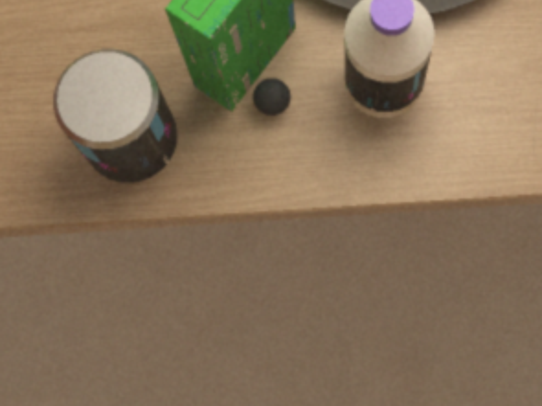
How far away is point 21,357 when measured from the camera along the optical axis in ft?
5.970

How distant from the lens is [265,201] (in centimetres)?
91.7

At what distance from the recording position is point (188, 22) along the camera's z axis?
77.4cm

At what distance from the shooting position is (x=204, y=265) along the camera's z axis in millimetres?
1834

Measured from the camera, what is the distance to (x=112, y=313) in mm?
1826

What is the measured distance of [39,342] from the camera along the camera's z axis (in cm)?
182.3

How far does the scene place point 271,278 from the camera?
1823 millimetres
